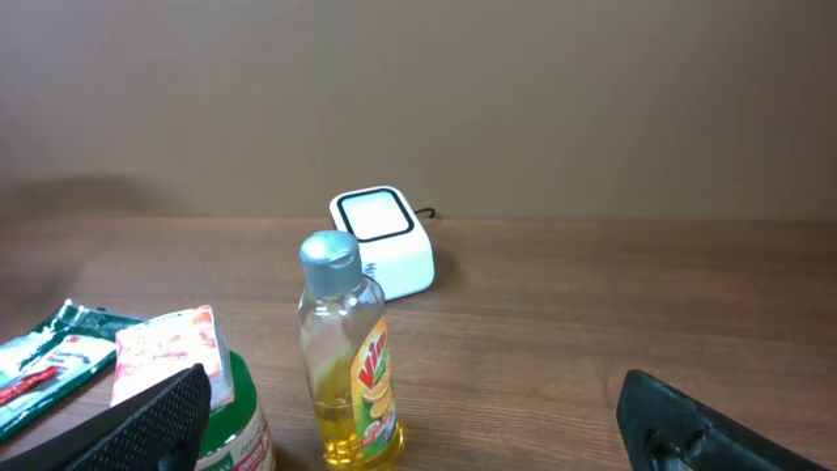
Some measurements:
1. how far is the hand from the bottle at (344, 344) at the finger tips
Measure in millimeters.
My estimate: 141 mm.
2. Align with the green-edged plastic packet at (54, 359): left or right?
I'd say left.
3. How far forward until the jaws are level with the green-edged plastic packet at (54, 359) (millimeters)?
228 mm from the fingertips.
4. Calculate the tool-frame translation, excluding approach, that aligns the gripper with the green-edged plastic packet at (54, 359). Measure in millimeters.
Move the gripper 332 mm left and 192 mm down.
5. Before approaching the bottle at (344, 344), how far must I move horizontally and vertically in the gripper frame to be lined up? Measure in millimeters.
The alignment correction needed for the bottle at (344, 344) in the gripper's own frame is 38 mm left and 78 mm down.
